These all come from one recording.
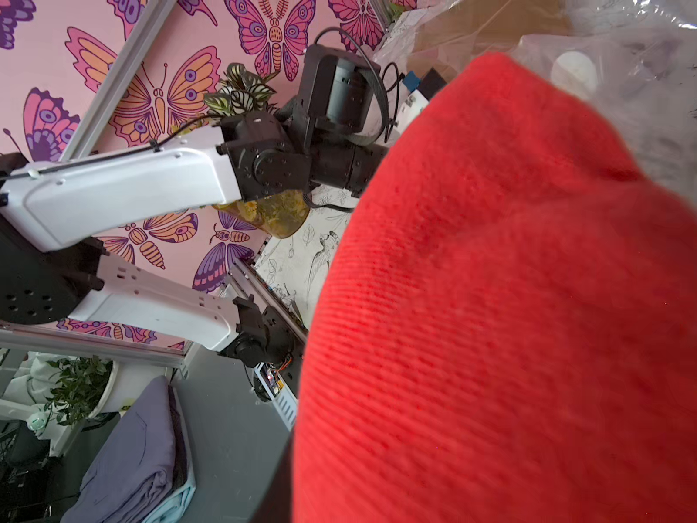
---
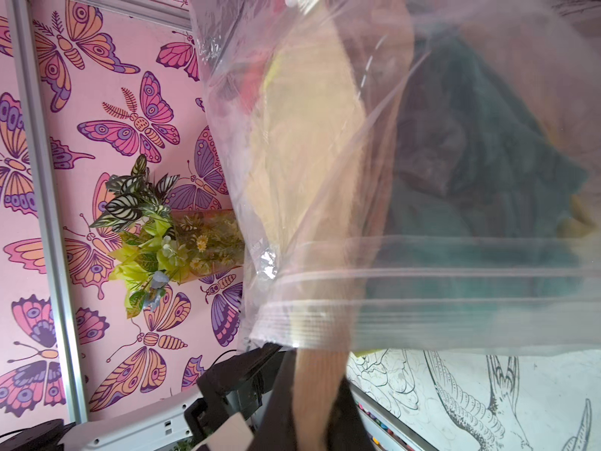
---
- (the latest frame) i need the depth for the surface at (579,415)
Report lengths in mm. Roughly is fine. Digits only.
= 157
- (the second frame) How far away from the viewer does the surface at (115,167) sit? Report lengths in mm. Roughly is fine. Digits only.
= 623
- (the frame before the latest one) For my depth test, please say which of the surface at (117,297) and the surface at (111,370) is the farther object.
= surface at (111,370)
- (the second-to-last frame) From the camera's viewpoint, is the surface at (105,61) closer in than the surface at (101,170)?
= No.
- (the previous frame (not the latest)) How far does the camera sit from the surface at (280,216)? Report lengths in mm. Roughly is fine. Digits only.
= 644
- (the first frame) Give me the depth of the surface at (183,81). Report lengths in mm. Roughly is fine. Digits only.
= 566
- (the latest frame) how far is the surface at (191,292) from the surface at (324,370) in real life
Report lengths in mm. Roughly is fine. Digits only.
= 730
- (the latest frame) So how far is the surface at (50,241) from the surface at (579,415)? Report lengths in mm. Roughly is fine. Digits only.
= 809
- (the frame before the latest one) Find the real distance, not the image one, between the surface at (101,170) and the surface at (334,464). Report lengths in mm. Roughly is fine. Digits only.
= 285
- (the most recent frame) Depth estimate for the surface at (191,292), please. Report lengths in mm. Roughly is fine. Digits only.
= 720
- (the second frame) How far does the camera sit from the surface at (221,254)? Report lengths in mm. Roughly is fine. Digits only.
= 605
